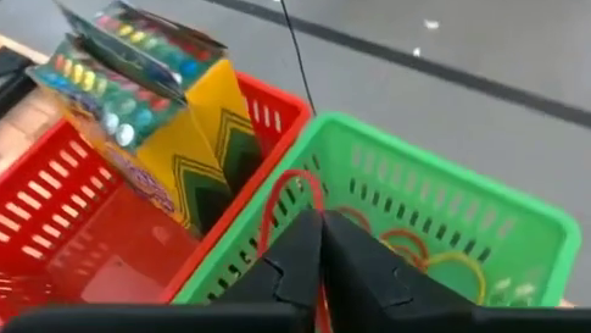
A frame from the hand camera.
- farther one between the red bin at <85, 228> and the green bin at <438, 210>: the red bin
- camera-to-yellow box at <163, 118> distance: 13.4 cm
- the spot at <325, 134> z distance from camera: 18.6 cm
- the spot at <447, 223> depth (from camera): 18.5 cm
